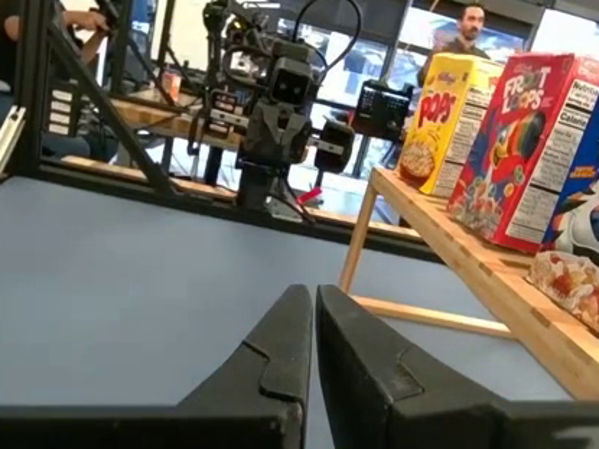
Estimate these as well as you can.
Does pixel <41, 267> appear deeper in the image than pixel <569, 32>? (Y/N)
N
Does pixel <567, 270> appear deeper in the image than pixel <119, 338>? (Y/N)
N
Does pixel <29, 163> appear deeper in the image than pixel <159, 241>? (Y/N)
Y
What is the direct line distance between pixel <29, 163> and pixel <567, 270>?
about 661mm
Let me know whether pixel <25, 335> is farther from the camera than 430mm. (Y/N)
N
